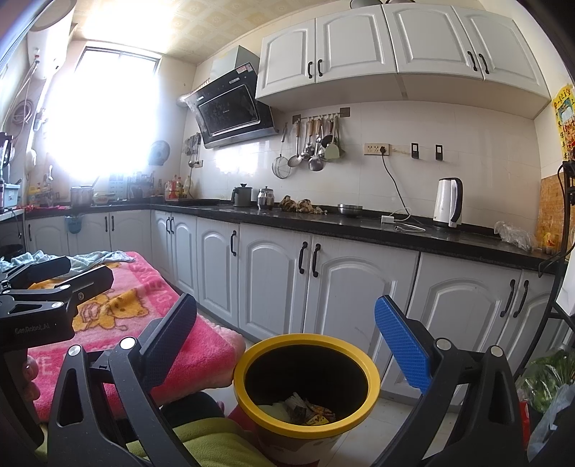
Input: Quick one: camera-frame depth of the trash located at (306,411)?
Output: ~39.3 centimeters
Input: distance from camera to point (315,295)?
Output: ~83.7 centimeters
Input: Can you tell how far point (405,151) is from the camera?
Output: ~105.2 centimeters
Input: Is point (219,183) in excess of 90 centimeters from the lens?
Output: Yes
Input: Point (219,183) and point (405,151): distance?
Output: ~161.3 centimeters
